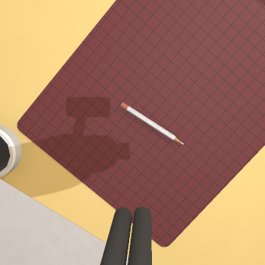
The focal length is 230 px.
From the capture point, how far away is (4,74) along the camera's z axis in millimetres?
399

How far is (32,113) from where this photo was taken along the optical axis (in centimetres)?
40.6

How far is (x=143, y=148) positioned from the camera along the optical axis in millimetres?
403

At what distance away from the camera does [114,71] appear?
0.383m

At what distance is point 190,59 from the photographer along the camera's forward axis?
37.0cm

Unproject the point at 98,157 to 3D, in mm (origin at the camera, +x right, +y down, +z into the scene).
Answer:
(-57, 42, 412)

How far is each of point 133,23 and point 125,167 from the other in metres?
0.241

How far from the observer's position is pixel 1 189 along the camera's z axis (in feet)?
4.243

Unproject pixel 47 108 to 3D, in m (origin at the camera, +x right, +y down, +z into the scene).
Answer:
(-0.141, -0.042, 0.403)

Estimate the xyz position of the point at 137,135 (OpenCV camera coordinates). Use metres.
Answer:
(0.010, 0.004, 0.400)

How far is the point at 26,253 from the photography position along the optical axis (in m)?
1.353

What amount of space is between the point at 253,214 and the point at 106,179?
26.6 cm

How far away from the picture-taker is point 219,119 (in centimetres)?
38.5

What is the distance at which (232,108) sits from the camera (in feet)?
1.245
